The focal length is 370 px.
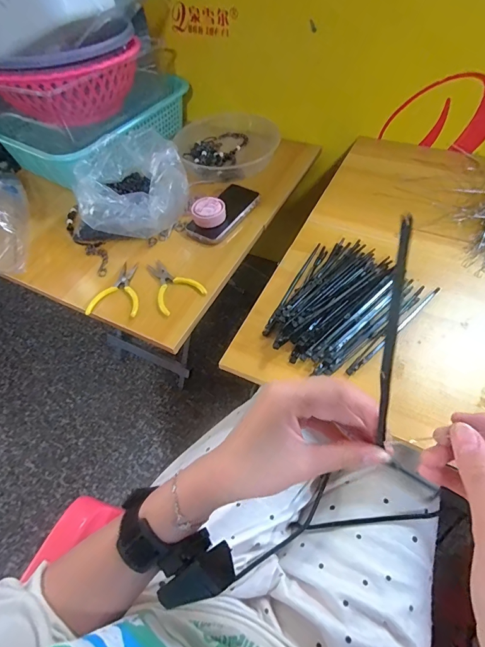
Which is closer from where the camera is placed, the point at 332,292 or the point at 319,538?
the point at 319,538

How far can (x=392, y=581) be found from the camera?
37.8 cm

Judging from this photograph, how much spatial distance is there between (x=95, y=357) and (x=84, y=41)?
777mm

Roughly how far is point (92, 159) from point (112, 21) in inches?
8.43

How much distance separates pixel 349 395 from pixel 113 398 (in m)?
0.906

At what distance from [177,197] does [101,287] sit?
0.654ft

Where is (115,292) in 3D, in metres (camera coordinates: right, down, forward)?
(-0.205, -0.050, 0.588)

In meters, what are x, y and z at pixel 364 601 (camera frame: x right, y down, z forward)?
(0.123, 0.280, 0.369)

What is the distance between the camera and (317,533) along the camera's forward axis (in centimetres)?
42.6

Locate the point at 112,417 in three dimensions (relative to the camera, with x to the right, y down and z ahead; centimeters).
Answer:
(-35.2, 25.4, 99.2)

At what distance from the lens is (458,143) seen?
686 millimetres

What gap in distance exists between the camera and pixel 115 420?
3.234ft

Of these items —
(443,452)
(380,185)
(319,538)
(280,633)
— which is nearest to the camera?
(443,452)

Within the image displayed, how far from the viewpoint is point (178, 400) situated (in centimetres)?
100.0

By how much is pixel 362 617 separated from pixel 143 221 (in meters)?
0.606

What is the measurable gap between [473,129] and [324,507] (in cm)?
69.1

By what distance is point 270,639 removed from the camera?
0.342m

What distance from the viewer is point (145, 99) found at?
76.7 centimetres

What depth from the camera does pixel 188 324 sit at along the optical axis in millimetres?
543

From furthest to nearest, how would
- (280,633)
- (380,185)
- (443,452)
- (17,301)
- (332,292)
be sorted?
(17,301), (380,185), (332,292), (280,633), (443,452)

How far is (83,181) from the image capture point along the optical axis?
24.67 inches

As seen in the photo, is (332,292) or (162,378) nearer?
(332,292)

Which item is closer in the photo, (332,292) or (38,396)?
(332,292)
